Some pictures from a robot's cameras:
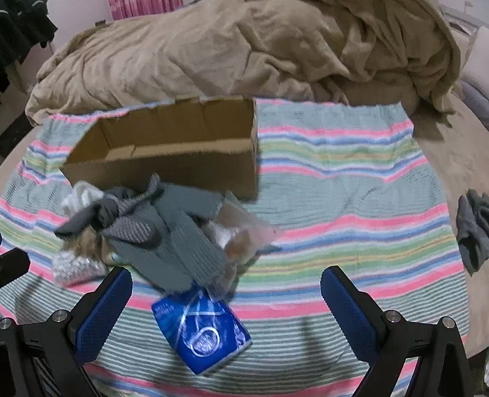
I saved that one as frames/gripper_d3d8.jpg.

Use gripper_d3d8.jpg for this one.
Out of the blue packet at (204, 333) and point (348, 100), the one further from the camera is point (348, 100).
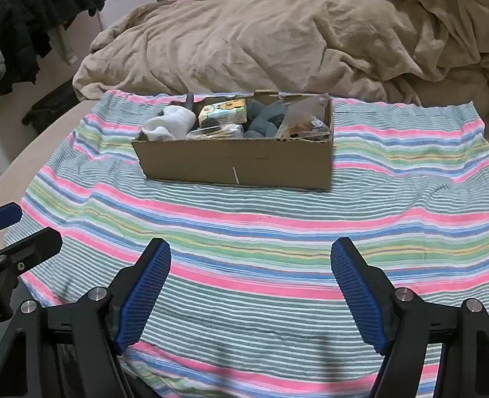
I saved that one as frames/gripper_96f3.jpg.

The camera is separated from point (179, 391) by 205 mm.
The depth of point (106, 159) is 421 mm.
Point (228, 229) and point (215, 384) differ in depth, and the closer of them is point (215, 384).
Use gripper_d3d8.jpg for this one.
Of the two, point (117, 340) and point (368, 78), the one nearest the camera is point (117, 340).
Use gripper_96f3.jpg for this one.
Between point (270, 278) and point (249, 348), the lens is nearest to point (249, 348).
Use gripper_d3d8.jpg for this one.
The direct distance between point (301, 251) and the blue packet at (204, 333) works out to 116 mm.
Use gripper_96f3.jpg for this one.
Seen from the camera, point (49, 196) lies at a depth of 366 mm.
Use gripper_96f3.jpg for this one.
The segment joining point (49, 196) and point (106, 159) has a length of 127 mm.
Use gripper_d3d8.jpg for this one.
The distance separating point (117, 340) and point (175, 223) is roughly 130 mm.
